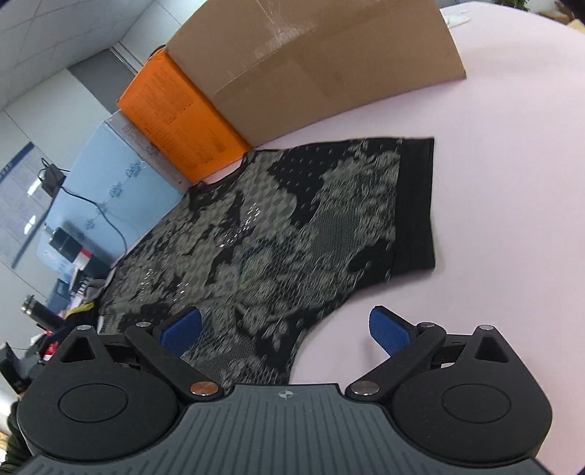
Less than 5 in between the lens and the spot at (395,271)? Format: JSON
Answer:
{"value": false}
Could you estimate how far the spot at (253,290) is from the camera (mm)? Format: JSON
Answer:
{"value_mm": 252}
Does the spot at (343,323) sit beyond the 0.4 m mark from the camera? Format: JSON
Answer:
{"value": false}
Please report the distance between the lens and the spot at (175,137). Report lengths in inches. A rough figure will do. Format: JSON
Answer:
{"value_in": 20}
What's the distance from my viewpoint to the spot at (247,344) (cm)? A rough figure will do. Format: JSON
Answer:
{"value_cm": 21}
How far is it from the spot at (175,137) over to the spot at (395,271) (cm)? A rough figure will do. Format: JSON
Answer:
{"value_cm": 52}
